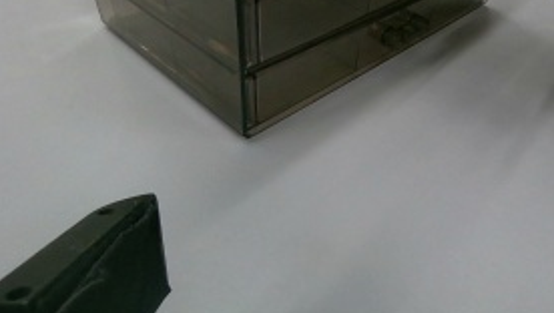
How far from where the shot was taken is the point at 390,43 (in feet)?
0.833

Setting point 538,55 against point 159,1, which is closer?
point 159,1

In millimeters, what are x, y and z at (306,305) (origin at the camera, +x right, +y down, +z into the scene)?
(11, 55, 156)

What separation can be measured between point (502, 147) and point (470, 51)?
0.290ft

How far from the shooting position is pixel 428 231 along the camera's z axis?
0.178 metres

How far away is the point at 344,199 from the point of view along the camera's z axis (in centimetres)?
18.9

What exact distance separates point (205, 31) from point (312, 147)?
0.230 ft

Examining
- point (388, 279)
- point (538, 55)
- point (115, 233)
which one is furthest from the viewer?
point (538, 55)

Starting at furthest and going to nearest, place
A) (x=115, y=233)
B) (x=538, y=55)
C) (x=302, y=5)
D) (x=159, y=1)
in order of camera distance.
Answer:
1. (x=538, y=55)
2. (x=159, y=1)
3. (x=302, y=5)
4. (x=115, y=233)

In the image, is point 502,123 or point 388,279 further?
point 502,123

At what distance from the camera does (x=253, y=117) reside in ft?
0.684

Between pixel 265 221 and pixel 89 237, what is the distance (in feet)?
0.364

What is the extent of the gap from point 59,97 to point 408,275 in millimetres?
187

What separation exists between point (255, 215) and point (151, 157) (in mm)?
57

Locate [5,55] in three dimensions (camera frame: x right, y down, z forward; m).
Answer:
(-0.143, -0.053, 0.251)

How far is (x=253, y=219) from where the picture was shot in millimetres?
181

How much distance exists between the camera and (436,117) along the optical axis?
0.229m

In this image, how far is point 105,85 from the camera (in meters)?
0.237

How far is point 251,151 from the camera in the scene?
8.18 inches

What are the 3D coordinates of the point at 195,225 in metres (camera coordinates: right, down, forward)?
(-0.032, 0.028, 0.179)

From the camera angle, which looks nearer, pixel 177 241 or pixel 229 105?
pixel 177 241

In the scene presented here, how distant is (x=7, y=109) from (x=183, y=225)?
0.111 metres

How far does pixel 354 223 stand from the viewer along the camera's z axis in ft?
0.593
